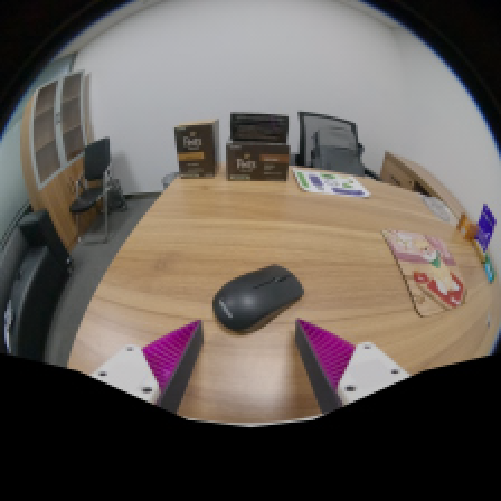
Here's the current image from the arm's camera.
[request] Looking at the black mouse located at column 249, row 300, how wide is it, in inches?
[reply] 2.3 inches
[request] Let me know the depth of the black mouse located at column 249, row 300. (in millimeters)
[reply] 196 millimeters
